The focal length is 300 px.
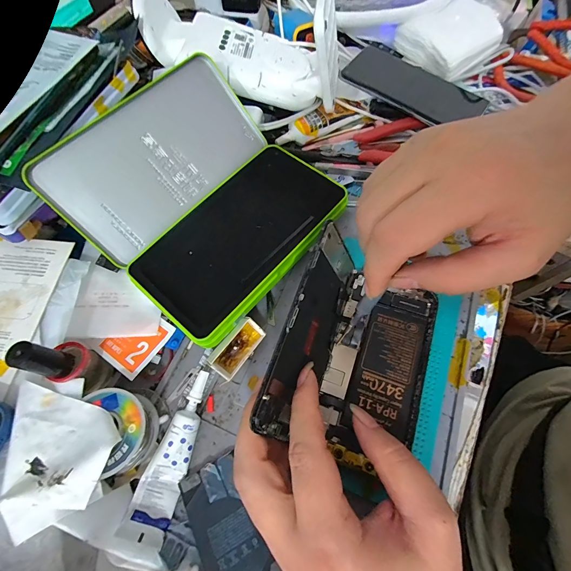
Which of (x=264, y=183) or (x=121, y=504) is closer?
(x=121, y=504)

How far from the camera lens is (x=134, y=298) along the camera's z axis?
0.262 meters

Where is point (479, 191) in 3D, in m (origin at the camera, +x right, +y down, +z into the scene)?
(0.080, -0.039, 0.124)

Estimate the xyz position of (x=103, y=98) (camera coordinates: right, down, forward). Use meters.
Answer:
(-0.163, -0.167, 0.269)

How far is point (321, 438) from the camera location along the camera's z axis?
15.6 cm

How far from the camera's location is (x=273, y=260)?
0.260 meters

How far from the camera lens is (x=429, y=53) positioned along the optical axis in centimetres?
36.3

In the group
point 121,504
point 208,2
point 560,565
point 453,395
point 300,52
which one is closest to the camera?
point 121,504

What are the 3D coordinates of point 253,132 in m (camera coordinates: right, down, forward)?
(-0.033, -0.159, 0.313)

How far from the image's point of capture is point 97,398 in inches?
8.18

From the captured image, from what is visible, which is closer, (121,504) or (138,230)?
(121,504)

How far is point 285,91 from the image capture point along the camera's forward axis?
330mm

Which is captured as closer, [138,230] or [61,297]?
[61,297]

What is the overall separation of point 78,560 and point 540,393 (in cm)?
49.4

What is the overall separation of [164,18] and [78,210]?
0.236 meters

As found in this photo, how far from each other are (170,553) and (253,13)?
23.68 inches

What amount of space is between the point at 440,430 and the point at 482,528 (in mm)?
232

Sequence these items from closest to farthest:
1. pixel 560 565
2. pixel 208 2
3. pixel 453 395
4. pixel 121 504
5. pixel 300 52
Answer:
pixel 121 504 → pixel 453 395 → pixel 560 565 → pixel 300 52 → pixel 208 2

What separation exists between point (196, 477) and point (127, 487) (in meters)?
0.047

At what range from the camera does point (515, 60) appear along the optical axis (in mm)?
373

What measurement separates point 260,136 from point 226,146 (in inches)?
1.50

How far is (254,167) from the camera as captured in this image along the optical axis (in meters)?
0.299

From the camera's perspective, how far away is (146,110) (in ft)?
0.871
